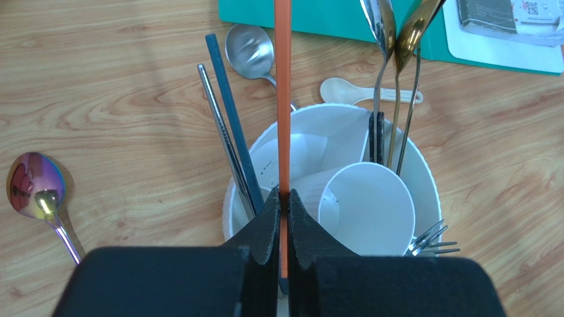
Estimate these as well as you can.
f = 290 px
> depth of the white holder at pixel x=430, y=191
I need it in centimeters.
About 20.6 cm.
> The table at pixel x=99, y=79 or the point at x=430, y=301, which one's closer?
The point at x=430, y=301 is nearer.
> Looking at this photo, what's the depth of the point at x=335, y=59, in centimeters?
31.1 cm from the camera.
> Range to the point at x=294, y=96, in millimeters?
The point at x=294, y=96 sits about 291 mm away.
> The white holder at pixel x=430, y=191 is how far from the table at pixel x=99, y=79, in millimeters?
Somewhere around 281 mm.
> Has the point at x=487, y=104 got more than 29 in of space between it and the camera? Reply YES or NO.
NO
